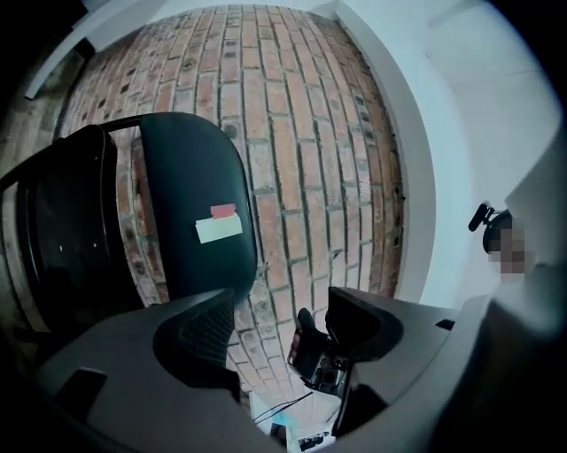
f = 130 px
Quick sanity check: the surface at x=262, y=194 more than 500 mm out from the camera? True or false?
False
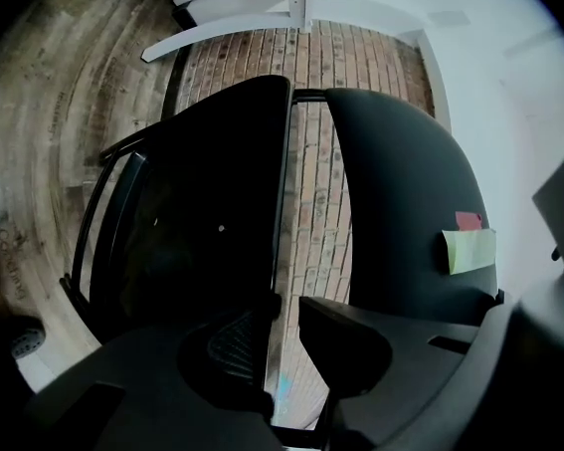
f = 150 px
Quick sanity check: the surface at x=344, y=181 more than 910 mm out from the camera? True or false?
False
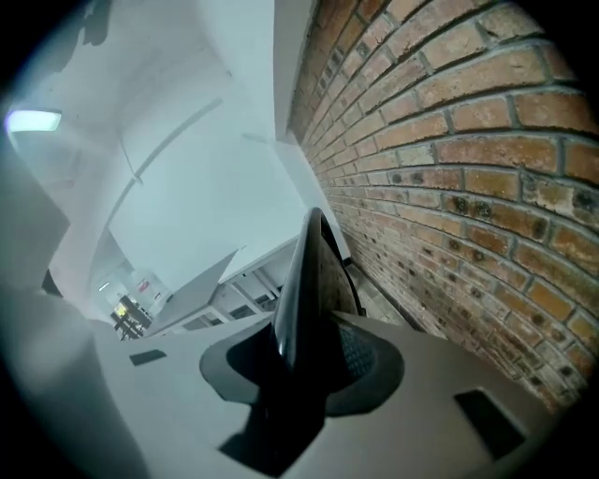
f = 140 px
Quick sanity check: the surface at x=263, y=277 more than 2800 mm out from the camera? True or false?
False
